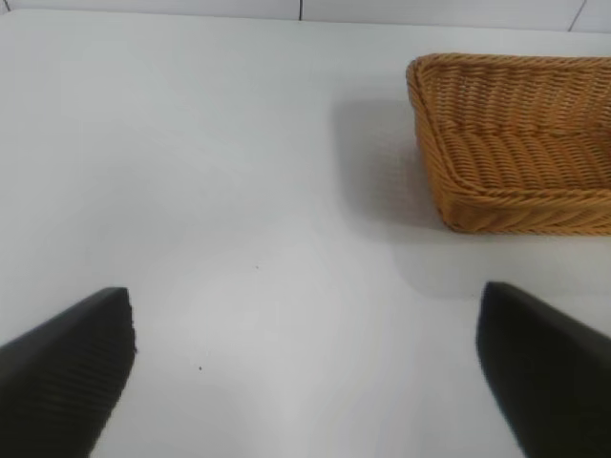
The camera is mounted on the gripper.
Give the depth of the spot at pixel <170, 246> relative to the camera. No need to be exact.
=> The spot at pixel <170, 246> sits about 42 cm away.
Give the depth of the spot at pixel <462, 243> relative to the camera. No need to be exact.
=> The spot at pixel <462, 243> sits about 44 cm away.
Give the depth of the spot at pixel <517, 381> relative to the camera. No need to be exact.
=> The spot at pixel <517, 381> sits about 11 cm away.
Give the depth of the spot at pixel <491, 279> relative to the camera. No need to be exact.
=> The spot at pixel <491, 279> sits about 42 cm away.
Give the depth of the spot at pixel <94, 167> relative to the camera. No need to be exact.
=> The spot at pixel <94, 167> sits about 47 cm away.
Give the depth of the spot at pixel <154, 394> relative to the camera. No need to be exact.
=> The spot at pixel <154, 394> sits about 34 cm away.
